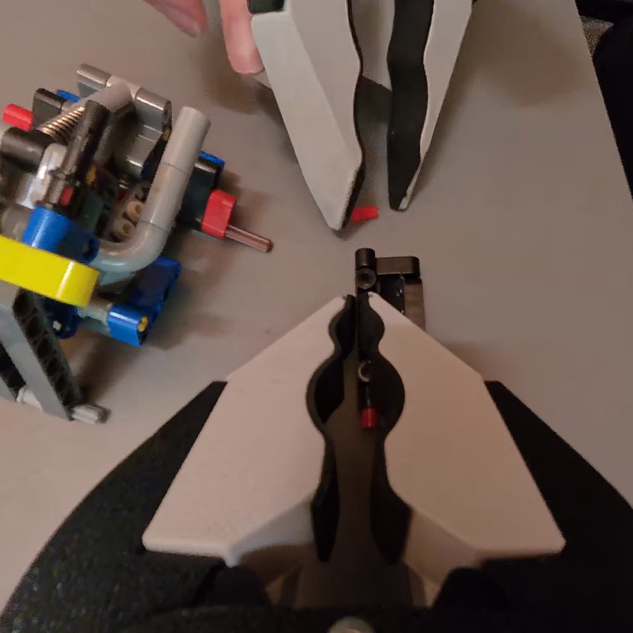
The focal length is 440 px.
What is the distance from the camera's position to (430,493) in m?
0.069

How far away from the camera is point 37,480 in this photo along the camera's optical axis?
13.4 centimetres

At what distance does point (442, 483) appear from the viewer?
0.070 m

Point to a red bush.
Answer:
[367, 418]

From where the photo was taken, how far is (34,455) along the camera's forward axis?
0.136 meters

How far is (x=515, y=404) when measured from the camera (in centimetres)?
8.6

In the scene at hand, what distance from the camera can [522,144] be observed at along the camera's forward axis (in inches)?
7.47

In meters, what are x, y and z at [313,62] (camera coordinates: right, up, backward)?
(0.001, 0.065, -0.118)

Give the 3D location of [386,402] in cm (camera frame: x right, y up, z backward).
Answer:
(1.7, -2.1, -10.1)

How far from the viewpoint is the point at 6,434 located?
13.8 cm

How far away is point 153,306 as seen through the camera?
0.453ft
